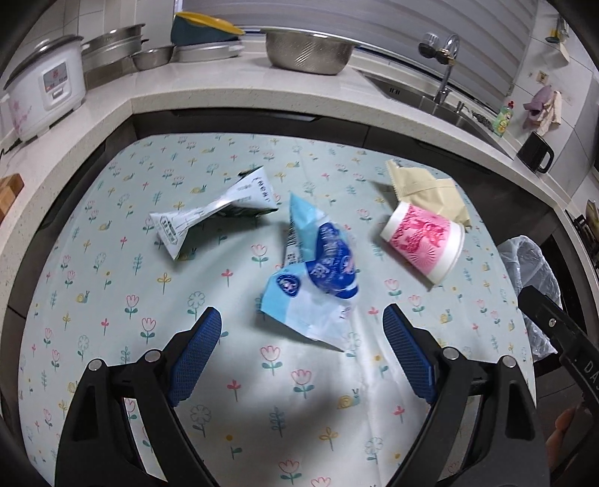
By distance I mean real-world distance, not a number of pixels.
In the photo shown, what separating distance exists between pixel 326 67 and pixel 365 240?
490 millimetres

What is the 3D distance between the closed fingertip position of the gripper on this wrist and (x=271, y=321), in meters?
0.062

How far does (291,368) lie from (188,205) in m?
0.206

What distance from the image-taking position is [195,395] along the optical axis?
132mm

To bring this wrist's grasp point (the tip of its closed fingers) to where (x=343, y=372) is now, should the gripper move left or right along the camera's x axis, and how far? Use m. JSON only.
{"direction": "right", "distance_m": 0.035}

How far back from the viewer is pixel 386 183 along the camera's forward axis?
12.71 inches

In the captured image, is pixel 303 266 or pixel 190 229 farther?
pixel 190 229

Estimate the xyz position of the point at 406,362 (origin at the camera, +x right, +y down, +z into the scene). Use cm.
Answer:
(4.6, 5.2, 8.4)

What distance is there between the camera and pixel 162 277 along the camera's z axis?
0.187m

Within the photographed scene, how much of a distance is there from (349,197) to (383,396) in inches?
9.05

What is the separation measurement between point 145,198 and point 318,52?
49.9 cm

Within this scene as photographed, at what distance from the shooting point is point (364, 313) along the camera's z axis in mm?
195

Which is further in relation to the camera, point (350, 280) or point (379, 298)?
point (379, 298)

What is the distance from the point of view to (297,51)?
0.415 meters

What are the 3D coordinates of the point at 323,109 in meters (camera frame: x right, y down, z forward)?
(0.043, -0.245, 0.370)

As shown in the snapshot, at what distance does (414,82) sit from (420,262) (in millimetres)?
966

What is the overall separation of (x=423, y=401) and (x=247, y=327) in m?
0.170

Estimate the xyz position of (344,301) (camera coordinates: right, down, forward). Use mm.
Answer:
(35, 45, 173)

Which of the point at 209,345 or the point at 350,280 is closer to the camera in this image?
the point at 209,345

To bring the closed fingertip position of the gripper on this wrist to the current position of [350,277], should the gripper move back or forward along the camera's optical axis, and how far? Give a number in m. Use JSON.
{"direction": "forward", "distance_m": 0.040}

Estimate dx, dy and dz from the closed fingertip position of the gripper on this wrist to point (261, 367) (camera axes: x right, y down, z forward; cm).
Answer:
(-3.0, 6.0, 2.5)

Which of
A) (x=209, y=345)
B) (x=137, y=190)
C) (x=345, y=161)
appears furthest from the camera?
(x=345, y=161)

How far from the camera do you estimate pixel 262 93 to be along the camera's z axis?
1.124 ft

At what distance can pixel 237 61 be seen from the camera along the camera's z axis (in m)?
0.512

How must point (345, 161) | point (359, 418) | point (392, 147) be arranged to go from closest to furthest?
point (359, 418) < point (345, 161) < point (392, 147)

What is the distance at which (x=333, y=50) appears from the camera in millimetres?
412

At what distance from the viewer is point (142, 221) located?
0.726 feet
